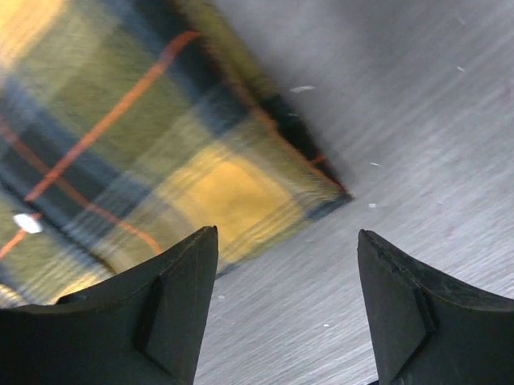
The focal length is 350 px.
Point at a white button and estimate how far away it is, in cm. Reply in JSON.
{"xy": [25, 221], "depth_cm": 17.9}
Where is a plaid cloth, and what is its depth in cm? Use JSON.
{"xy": [130, 135], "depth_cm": 15.5}
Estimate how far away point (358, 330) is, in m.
0.226
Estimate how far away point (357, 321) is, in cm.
22.3
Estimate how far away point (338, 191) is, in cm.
17.0
